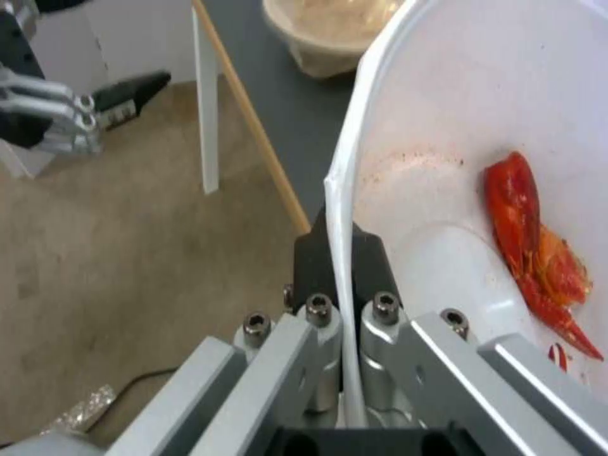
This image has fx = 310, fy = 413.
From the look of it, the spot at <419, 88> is 17.3 centimeters from the camera.
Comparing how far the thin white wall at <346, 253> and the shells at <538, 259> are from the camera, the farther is the shells.
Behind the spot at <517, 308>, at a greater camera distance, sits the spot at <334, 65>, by 17.2 centimeters.
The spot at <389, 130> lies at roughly 17.8 centimeters from the camera.
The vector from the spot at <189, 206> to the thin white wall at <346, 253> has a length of 103.1 centimeters.
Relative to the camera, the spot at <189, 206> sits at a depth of 104.9 centimeters.
